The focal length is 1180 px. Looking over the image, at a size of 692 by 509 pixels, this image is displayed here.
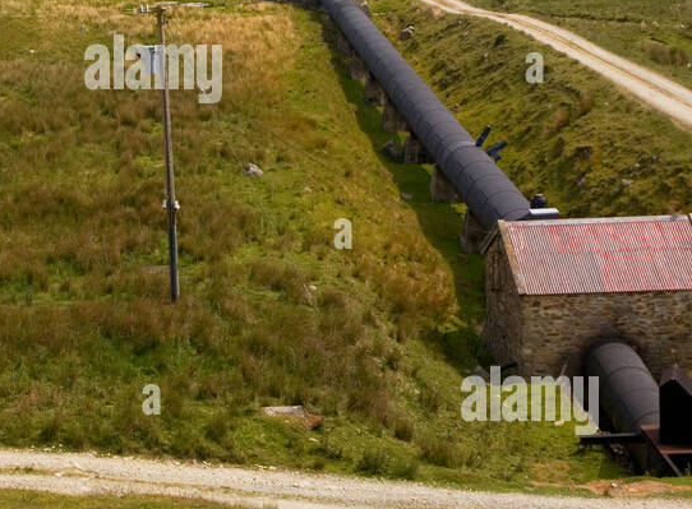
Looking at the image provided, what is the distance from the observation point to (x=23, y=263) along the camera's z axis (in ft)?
101

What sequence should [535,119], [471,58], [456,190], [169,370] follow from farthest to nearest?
1. [471,58]
2. [535,119]
3. [456,190]
4. [169,370]

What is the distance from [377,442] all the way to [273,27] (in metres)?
43.6

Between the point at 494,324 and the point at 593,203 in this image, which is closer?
the point at 494,324

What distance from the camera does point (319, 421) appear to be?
2478cm

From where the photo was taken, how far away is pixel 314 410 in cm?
2526

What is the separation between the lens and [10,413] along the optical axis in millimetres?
23152

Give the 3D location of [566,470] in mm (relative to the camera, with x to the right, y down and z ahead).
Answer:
(4250, 4206, 24944)

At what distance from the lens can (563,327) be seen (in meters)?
29.1

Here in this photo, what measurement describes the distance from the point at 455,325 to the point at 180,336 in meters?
8.36

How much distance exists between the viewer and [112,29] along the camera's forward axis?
2430 inches

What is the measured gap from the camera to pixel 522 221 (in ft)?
100

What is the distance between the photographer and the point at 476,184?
3575 centimetres

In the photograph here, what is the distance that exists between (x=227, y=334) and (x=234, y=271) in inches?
147

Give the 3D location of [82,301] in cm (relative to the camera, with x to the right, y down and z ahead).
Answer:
(-650, 121, 2885)

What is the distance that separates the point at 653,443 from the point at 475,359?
6438 mm

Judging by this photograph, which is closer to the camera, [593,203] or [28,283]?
[28,283]

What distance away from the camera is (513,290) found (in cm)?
2910

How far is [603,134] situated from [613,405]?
58.2 feet

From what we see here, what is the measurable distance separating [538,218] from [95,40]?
34.4 meters

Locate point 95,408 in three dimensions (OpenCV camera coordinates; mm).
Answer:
(-5084, 3154, 23881)

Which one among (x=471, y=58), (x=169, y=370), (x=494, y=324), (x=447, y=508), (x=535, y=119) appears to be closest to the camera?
(x=447, y=508)

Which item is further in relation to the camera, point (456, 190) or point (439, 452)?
point (456, 190)
